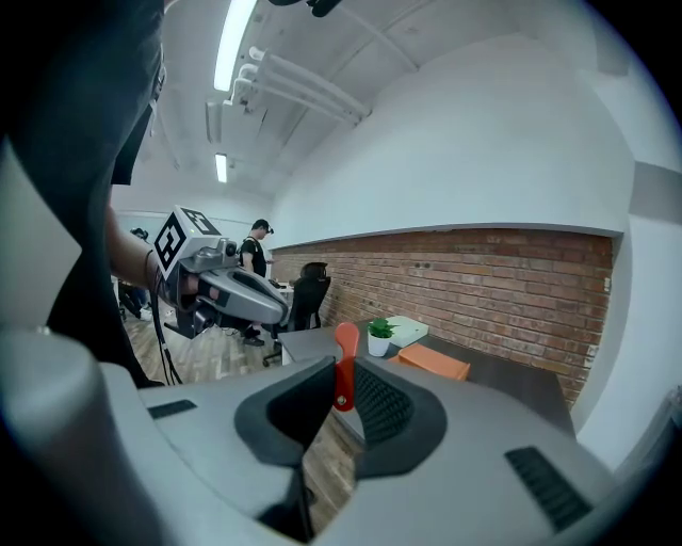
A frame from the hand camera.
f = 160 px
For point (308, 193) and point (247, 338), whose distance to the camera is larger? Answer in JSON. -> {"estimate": "point (308, 193)"}
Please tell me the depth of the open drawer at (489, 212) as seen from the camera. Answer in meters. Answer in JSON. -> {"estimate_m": null}
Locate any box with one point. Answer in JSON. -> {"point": [434, 363]}
